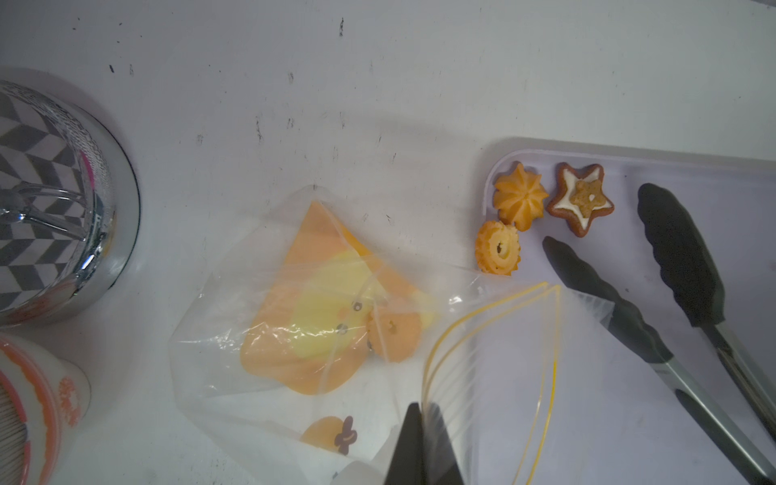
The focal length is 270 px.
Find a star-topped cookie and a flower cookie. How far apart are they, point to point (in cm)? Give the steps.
Star-topped cookie: at (580, 203), depth ≈ 20.7 cm
Flower cookie: at (497, 246), depth ≈ 20.4 cm
Offset in the image plane ≈ 7.2 cm
Depth offset = 20.7 − 20.4 = 0.3 cm
Straight-line distance = √(offset in the image plane² + depth offset²) = √(7.2² + 0.3²) = 7.2 cm
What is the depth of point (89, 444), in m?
0.19
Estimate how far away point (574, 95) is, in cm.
22.6
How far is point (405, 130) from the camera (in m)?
0.21
